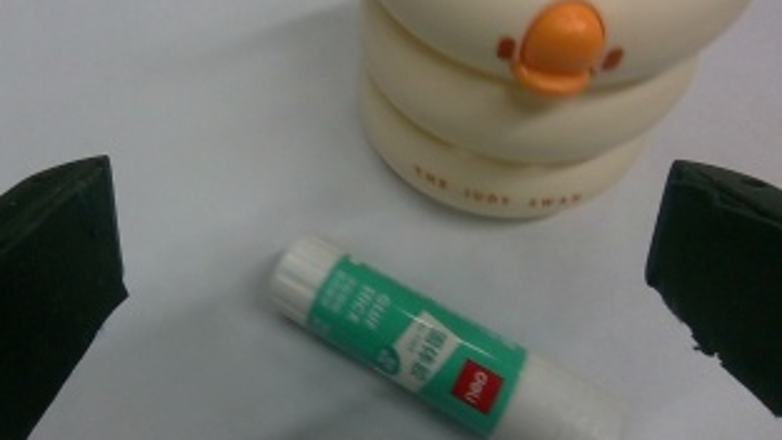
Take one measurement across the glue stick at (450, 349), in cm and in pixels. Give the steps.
Physical size ≈ 2.3 cm
Opposite edges: (425, 398), (466, 320)
Size in pixels = √((466 - 425)² + (398 - 320)²) = 88 px
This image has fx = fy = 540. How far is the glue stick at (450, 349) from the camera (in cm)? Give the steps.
Distance from the camera = focal length · physical size / size in pixels = 540 · 2.3 / 88 = 14.1 cm
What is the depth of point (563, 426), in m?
0.133
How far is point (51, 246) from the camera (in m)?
0.070
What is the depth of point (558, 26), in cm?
11.3
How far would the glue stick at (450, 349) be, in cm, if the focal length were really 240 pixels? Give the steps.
Distance from the camera = focal length · physical size / size in pixels = 240 · 2.3 / 88 = 6.3 cm
